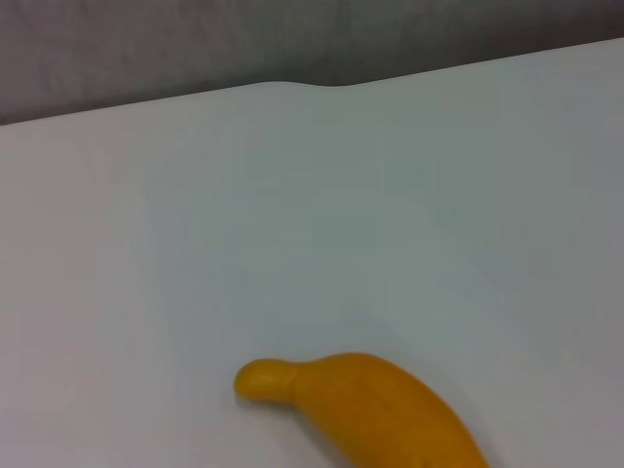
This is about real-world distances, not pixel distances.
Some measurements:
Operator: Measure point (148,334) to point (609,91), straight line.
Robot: I'd say 35cm.
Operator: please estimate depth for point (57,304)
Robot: The depth is 29cm.
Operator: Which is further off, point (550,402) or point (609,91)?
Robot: Point (609,91) sits farther back.
